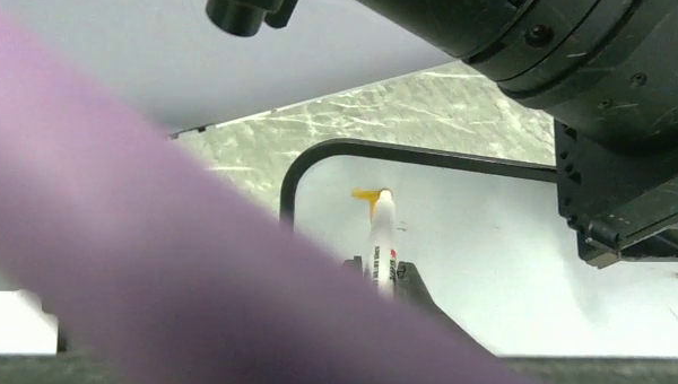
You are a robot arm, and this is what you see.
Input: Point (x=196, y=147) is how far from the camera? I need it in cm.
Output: Its depth is about 53.3 centimeters.
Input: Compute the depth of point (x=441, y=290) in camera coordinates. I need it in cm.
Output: Estimated at 19.4 centimeters.
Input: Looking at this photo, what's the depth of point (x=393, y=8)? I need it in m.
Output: The camera is 0.108 meters from point (x=393, y=8).
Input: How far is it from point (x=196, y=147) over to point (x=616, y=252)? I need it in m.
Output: I get 0.464 meters.
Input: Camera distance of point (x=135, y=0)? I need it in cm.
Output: It's 45.2 centimeters away.
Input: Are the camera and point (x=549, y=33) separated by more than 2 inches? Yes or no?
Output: yes
